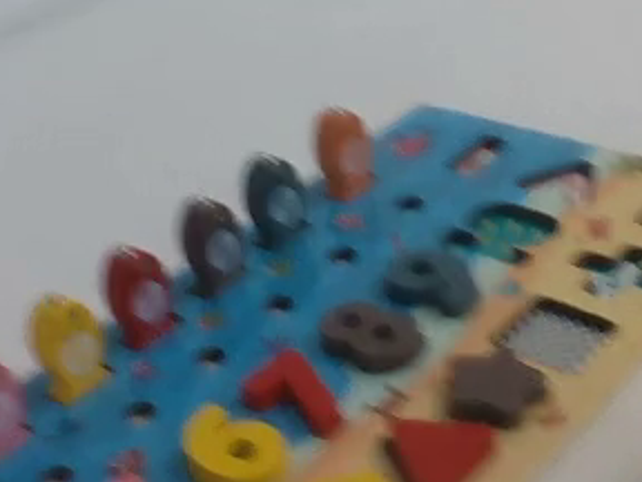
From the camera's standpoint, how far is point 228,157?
62.6 cm

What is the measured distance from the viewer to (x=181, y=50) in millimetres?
751

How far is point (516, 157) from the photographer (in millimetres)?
567

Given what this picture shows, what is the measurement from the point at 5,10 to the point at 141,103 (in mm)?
163

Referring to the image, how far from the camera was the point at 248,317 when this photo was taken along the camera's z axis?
0.495 metres

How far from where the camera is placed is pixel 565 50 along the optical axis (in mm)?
665

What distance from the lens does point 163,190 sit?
607 mm

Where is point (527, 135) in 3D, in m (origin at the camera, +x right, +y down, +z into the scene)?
(0.088, -0.045, 0.581)

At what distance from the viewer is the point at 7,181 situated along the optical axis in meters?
0.644

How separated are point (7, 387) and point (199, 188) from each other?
0.170 m

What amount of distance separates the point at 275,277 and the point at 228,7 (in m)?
0.323

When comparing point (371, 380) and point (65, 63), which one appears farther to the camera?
point (65, 63)

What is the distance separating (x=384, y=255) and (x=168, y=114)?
7.92 inches

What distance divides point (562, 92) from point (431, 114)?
0.208 feet

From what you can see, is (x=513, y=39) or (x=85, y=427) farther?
(x=513, y=39)

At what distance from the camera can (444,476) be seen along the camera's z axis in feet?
1.329

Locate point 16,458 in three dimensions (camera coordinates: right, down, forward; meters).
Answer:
(-0.100, 0.071, 0.449)

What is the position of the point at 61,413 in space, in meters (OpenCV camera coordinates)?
(-0.089, 0.059, 0.466)

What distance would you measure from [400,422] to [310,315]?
74mm

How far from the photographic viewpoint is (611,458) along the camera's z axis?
0.409 meters
